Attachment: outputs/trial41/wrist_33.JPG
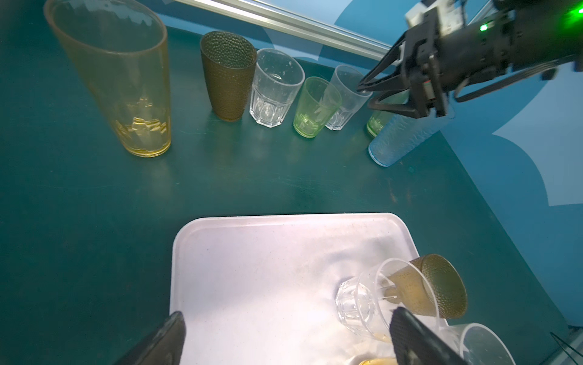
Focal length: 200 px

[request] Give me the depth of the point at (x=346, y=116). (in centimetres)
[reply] ~41.8 cm
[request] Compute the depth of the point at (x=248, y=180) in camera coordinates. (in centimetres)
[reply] ~31.5 cm
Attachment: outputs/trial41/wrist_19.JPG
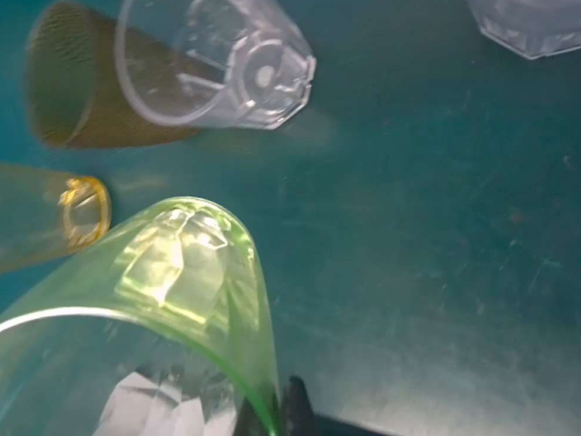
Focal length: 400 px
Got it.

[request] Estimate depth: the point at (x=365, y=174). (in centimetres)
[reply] ~23.3 cm
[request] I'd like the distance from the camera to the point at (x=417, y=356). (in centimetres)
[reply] ~22.6 cm
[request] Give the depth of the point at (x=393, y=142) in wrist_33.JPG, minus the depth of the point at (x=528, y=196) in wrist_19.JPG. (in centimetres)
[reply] 20.6 cm
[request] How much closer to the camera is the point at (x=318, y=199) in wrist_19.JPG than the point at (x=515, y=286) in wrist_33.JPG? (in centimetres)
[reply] 19.1 cm
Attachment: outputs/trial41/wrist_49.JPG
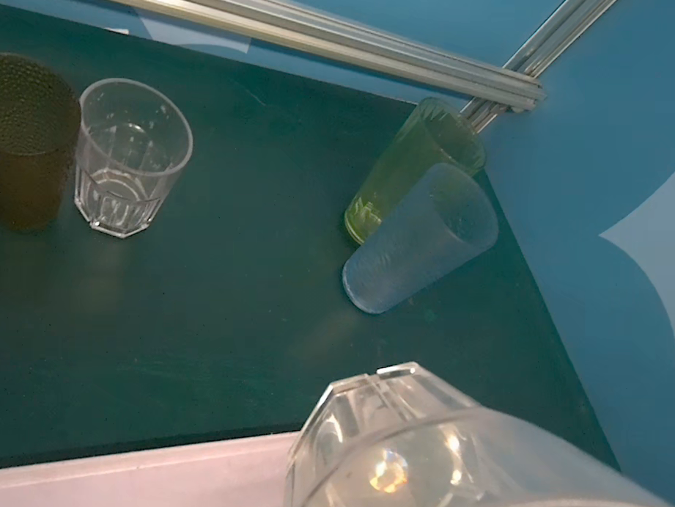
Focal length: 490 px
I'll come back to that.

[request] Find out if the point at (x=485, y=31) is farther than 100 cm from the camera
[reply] no
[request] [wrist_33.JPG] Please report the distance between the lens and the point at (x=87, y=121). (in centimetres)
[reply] ~26.8 cm
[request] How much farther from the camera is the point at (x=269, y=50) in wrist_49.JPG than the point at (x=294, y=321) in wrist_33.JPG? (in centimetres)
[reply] 37.0 cm
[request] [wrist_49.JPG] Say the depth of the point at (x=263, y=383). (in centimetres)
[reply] ~41.0 cm
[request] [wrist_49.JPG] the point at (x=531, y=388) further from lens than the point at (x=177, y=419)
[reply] yes
